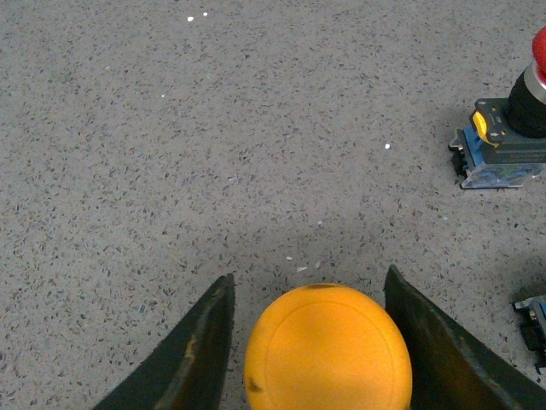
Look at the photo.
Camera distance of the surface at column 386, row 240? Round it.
7in.
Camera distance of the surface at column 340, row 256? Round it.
7in.
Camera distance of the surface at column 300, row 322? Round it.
3in.
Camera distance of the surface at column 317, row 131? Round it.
8in.
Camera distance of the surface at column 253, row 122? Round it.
8in.
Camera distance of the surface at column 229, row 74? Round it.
9in.
